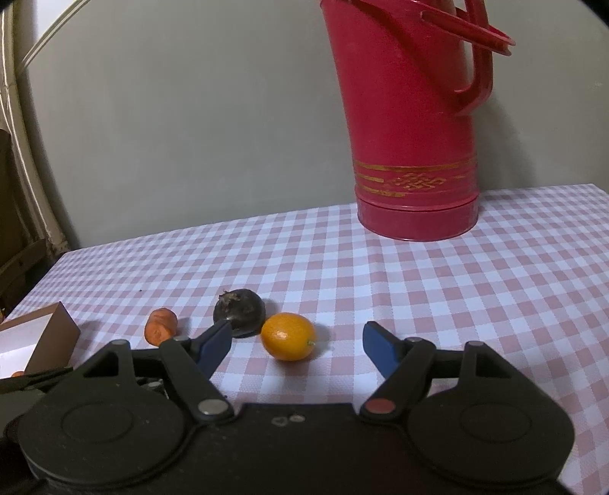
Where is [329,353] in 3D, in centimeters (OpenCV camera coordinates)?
(2.2, 6.5, 18.3)

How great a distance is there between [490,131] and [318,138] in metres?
0.261

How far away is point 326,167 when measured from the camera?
1.297ft

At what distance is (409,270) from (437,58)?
0.630 ft

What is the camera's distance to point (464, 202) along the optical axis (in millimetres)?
249

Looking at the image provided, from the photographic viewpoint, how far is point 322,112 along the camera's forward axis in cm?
35.4

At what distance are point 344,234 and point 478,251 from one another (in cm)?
14.9

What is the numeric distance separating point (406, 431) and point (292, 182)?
39.9cm

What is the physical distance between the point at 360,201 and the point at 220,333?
0.239m

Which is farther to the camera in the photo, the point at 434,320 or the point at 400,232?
the point at 400,232

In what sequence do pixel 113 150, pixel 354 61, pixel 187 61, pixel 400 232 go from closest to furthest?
1. pixel 354 61
2. pixel 400 232
3. pixel 187 61
4. pixel 113 150

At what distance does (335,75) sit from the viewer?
322 mm

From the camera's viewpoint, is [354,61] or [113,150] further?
[113,150]

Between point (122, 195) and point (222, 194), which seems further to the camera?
point (122, 195)

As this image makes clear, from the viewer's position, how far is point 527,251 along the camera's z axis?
0.212 metres

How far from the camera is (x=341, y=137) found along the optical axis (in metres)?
0.368

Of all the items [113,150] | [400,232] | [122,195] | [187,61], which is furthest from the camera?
[122,195]

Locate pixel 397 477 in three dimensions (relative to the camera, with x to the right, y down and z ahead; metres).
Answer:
(0.017, 0.038, 0.036)

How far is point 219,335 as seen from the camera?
11.8 cm

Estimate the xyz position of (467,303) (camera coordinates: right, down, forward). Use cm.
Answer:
(12.9, 3.5, 18.6)

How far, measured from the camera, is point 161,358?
0.080 meters

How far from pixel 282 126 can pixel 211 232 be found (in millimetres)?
184

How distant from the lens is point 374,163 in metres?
0.264
